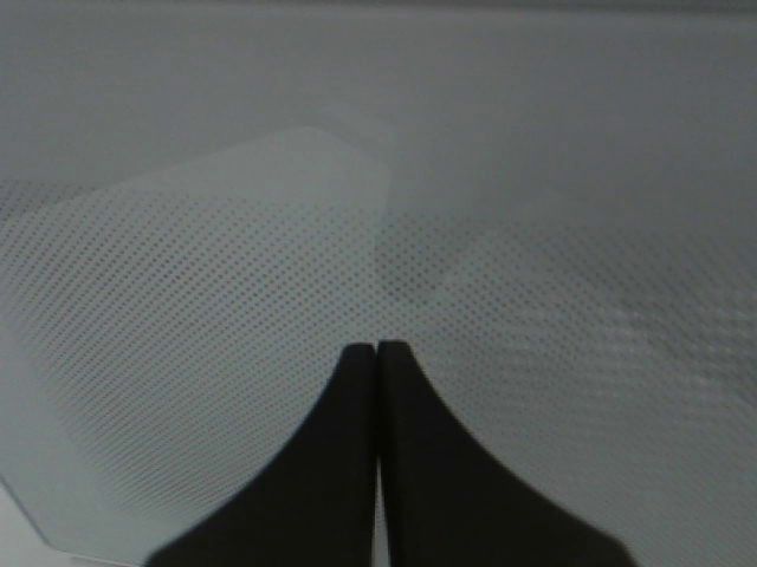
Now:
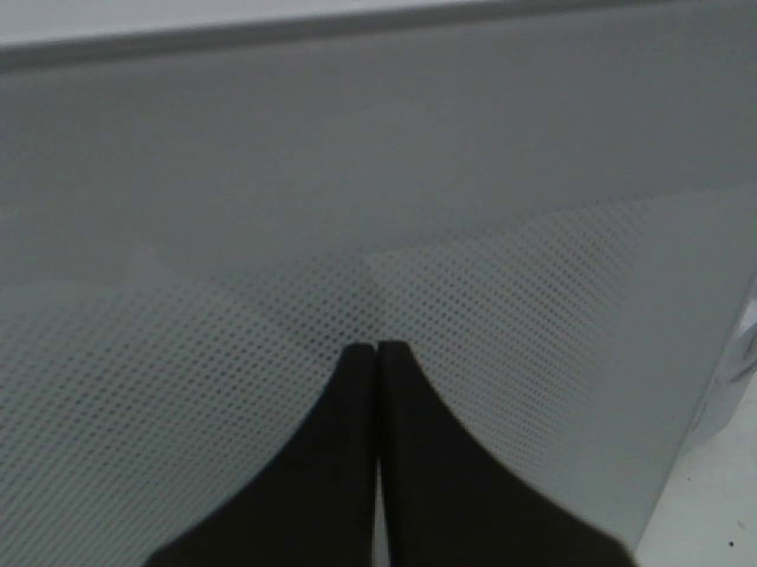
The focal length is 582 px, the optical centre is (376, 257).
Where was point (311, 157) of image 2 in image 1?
out of view
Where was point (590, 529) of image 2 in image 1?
on the gripper
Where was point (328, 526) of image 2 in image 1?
on the gripper
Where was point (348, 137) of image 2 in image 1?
out of view
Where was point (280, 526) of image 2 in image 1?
on the gripper
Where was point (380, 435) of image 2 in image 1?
on the gripper
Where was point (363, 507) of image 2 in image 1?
on the gripper
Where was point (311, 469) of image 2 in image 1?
on the gripper
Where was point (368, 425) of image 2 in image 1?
on the gripper
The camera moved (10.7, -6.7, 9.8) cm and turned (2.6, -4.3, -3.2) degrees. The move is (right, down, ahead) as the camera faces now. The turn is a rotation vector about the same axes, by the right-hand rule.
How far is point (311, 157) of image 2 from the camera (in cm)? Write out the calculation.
Match in image 1: out of view, so can't triangulate
Depth ≈ 10.6 cm
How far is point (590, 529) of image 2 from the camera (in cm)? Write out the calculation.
Match in image 1: it moves with the camera, so can't triangulate
Depth ≈ 6.0 cm
